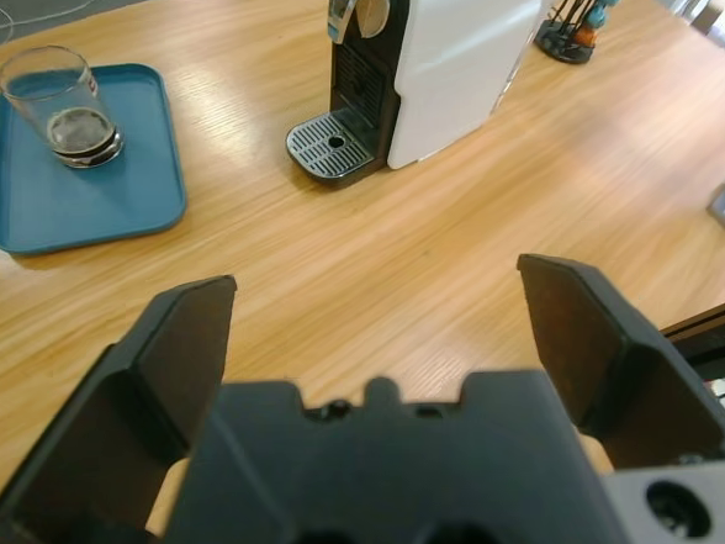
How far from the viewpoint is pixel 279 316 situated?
1.128ft

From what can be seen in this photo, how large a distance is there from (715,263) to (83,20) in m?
0.87

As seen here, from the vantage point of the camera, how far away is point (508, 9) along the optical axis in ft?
1.17

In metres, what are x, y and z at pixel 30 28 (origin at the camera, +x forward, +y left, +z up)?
(1.569, 1.386, 1.014)

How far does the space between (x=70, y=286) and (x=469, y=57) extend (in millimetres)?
427

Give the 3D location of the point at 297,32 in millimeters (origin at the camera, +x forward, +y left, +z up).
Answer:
(546, 90, 334)

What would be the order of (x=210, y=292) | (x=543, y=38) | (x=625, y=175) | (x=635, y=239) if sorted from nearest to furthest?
(x=210, y=292), (x=635, y=239), (x=625, y=175), (x=543, y=38)

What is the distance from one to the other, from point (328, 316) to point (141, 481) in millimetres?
276

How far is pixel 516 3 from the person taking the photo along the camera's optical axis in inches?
13.98

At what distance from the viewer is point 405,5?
0.944 ft

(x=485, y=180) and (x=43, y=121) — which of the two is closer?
(x=43, y=121)

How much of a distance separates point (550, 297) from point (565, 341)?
13 mm

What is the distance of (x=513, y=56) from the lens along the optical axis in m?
0.42

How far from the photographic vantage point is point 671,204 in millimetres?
493

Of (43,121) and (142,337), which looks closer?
(142,337)

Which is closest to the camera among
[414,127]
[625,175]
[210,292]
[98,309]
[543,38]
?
[210,292]

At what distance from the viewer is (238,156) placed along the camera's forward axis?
427mm

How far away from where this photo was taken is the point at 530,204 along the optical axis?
0.46 meters

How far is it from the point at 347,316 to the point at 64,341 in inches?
9.44

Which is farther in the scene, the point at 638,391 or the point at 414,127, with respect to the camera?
the point at 414,127

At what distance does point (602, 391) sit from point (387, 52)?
1.076ft

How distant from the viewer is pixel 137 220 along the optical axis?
369 millimetres

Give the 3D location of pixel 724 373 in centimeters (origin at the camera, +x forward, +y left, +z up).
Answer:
(25.9, -27.3, -7.6)
